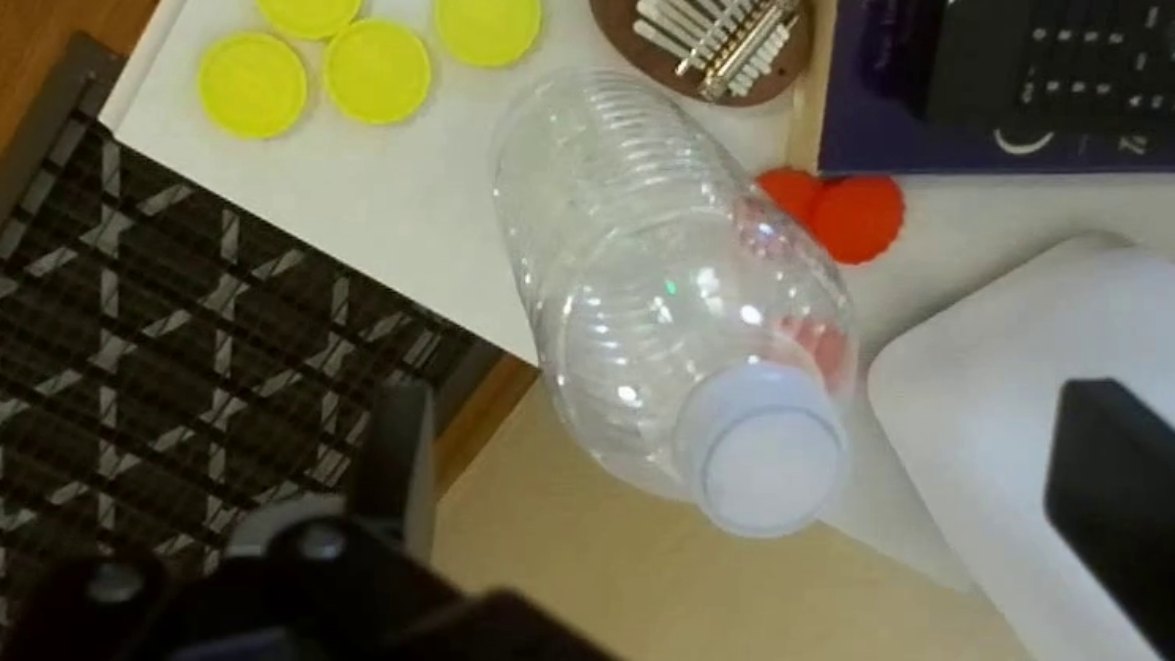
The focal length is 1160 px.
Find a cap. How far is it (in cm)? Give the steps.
Position in the image: (759, 436)
Opposite edges: (730, 368), (796, 529)
Size in pixels = √((796 − 730)² + (529 − 368)²) = 174 px
Actual size ≈ 2.8 cm
Depth = focal length × actual size ÷ size in pixels = 1160 × 2.8 ÷ 174 = 18.7 cm
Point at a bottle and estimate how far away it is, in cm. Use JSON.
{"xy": [690, 309], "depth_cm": 20.3}
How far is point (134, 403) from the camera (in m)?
1.131
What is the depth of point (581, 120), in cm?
28.8
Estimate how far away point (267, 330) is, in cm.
111.6
